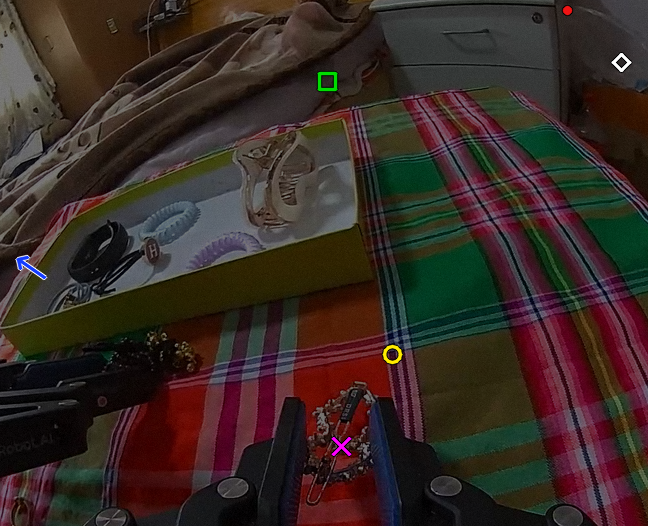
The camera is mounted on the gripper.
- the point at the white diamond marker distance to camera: 28.5 in
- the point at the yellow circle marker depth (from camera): 6.4 in
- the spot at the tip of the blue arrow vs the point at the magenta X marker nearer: The point at the magenta X marker
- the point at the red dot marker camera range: 27.5 in
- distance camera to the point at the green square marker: 30.1 in
